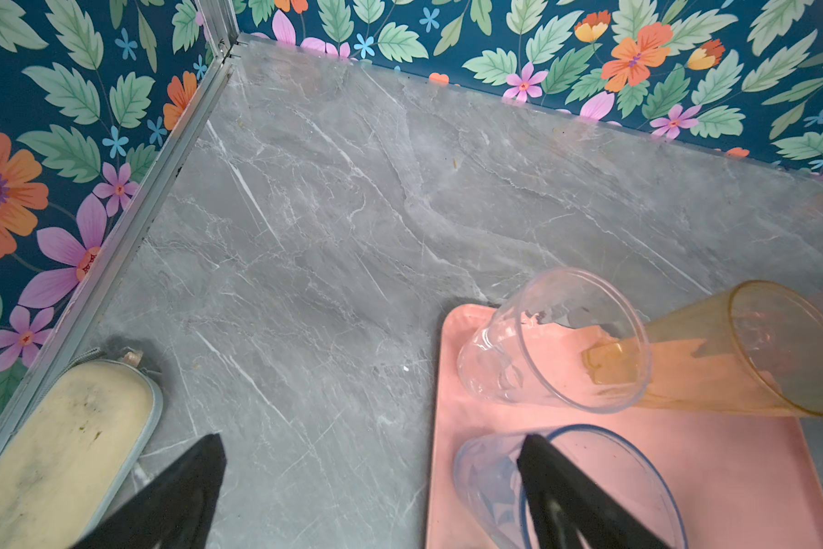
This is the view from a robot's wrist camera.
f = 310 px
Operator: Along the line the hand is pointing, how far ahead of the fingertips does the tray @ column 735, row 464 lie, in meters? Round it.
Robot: It's 0.13 m.
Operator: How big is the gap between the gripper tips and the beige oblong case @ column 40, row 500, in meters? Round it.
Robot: My estimate: 0.26 m.
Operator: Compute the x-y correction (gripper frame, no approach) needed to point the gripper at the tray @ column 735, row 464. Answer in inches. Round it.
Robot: You'd move 14 in right and 8 in down.
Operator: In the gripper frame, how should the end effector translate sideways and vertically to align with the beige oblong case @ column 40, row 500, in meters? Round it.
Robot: Go 0.22 m left and 0.13 m down.
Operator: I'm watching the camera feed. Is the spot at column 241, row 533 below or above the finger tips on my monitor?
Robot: The spot at column 241, row 533 appears below the finger tips in the image.
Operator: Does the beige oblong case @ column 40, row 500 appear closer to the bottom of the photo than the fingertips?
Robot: Yes.
